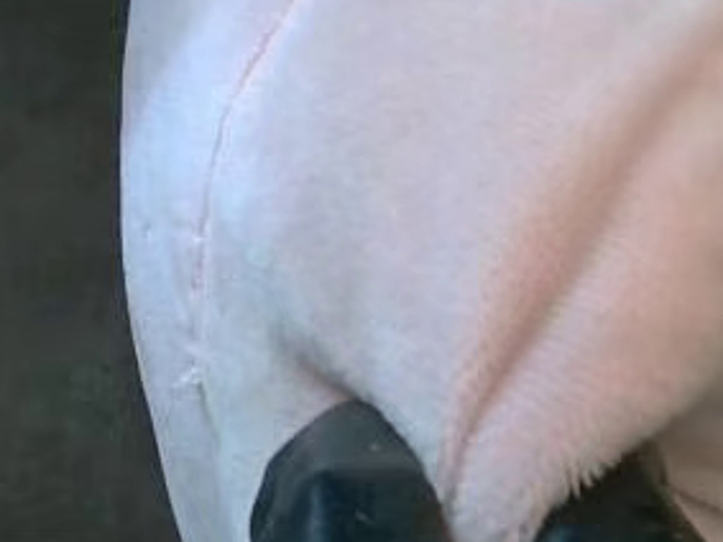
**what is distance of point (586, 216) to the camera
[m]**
0.080 metres

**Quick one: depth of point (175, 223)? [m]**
0.113 metres

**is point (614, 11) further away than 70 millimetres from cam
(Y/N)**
Y

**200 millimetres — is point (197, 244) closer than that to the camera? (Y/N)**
Y

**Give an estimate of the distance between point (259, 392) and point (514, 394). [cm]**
3.6 centimetres

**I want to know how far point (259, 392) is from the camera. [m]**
0.101 metres

